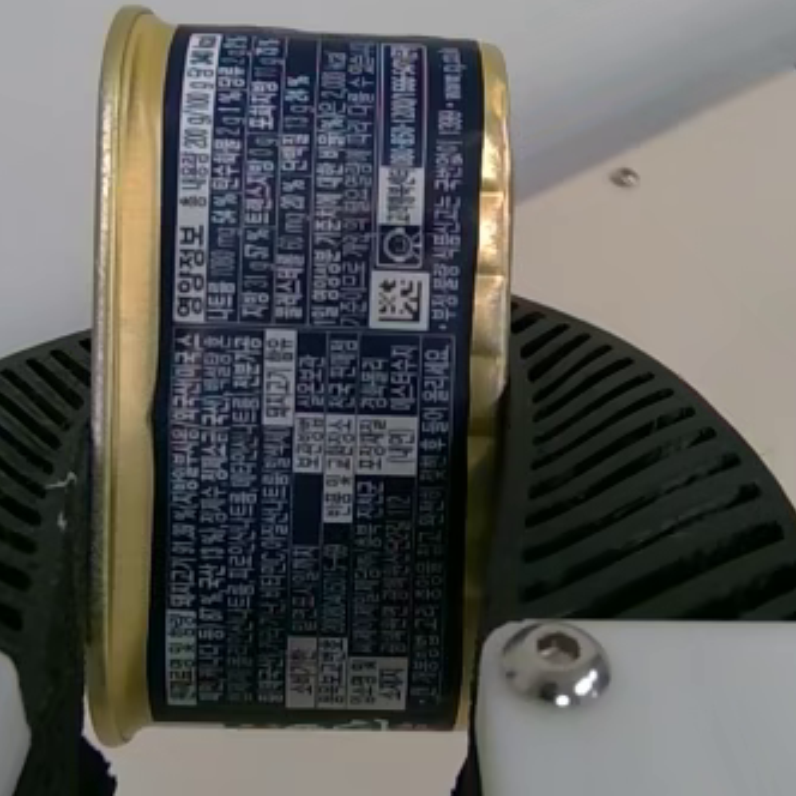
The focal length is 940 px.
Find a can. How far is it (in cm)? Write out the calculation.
Location: (305, 197)
Opposite edges: (291, 724), (308, 34)
Span in the image = √((308 - 291)² + (724 - 34)²) = 690 px
True span ≈ 8.1 cm
Depth = focal length · true span / span in the image = 940 · 8.1 / 690 = 11.0 cm
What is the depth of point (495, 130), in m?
0.108
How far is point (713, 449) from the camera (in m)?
0.099
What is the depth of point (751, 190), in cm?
50.4
